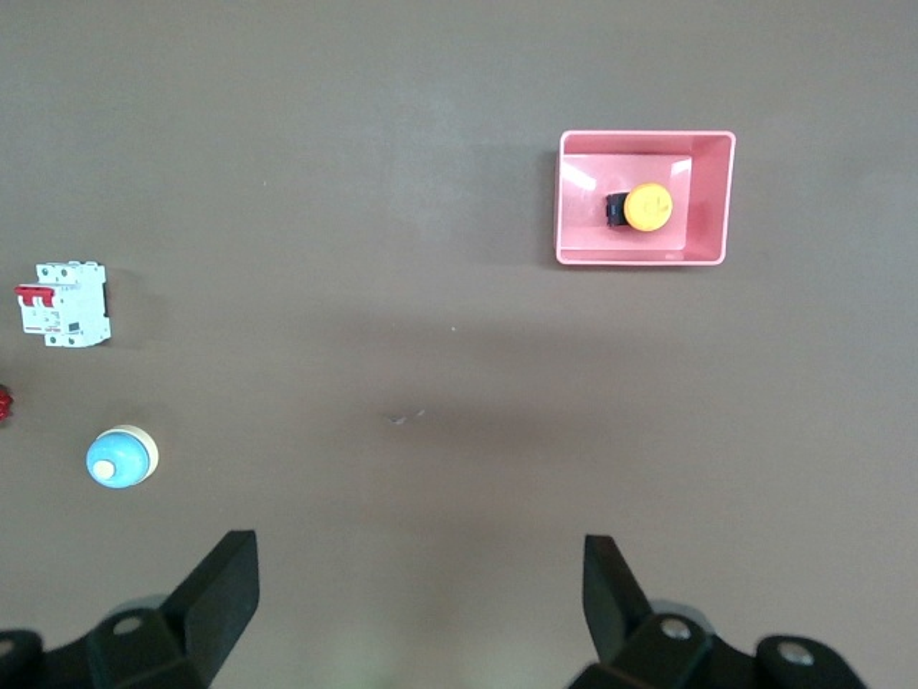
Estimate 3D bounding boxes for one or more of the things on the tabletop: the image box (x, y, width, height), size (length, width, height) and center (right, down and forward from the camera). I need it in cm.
1. white circuit breaker: [14, 261, 96, 86], [7.7, 4.5, 6.8], [-36.9, -3.9, 52.5] cm
2. blue and white bottle: [86, 425, 73, 64], [5.5, 4.8, 4.8], [-34.3, 11.4, 56.6] cm

